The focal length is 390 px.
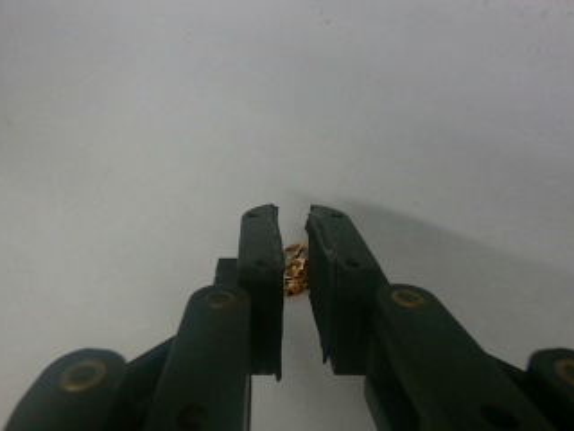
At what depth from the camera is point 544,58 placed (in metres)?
0.109

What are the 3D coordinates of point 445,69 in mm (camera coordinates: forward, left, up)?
(116, -46, 42)

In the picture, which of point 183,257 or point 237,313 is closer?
point 237,313

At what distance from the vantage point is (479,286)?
0.358 ft

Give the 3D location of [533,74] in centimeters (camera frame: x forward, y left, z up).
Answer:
(11.0, -6.6, 3.8)

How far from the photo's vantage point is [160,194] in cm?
13.8

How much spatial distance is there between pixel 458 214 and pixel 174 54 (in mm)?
111

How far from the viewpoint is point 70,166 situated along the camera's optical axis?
0.150 metres

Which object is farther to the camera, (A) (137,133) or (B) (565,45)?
(A) (137,133)

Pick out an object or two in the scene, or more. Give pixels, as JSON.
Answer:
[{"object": "small gold chain", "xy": [295, 268]}]

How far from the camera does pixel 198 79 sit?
0.137 metres

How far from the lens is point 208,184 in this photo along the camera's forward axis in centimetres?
13.3

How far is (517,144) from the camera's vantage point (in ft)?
0.359

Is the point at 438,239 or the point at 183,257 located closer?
the point at 438,239

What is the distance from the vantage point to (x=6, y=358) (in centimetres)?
15.2

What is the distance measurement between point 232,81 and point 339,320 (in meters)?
0.093

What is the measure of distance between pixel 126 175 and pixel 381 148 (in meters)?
0.092

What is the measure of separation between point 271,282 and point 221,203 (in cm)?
6.3
